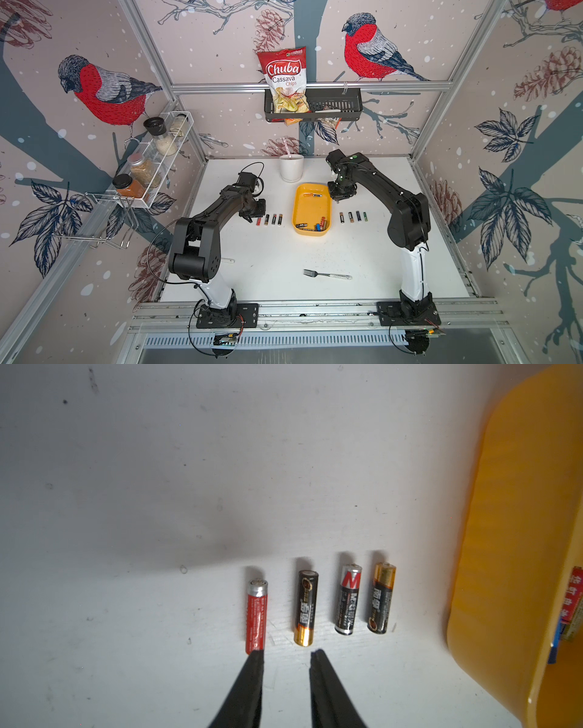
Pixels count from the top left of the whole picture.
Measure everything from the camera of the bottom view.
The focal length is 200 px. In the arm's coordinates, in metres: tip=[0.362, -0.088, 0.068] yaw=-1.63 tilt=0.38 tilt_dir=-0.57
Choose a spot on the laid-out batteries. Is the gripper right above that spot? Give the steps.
Laid-out batteries: pixel (346, 599)
Where the gripper would land: (274, 606)
Offset right in the image ~ 0.050 m
Offset up in the image ~ 0.006 m
Image right, in the arm's axes = (cos(yaw), sin(yaw)) = (cos(-1.63), sin(-1.63)) = (-0.059, -0.998)
Image up, in the arm's axes = (-sin(yaw), cos(yaw)) = (0.998, -0.059)
Move = offset right * image right + offset up * image up = 0.050 * (-0.059, -0.998) + 0.006 * (0.998, -0.059) = (0.003, -0.050) m
New position = tip + move = (0.362, -0.088) + (0.003, -0.050) = (0.365, -0.138) m
Length of the move = sqrt(0.003**2 + (-0.050)**2) = 0.050 m
Lined up (within 0.02 m)? 0.050 >= 0.02, so no
